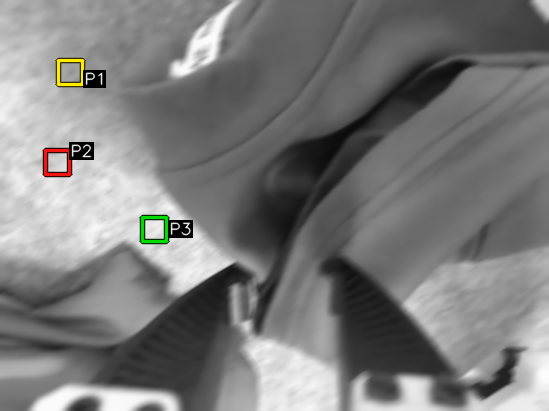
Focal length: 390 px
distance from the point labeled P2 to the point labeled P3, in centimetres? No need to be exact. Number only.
4
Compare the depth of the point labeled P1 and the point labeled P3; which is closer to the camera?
point labeled P1
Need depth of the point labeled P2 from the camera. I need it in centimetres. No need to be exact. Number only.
13
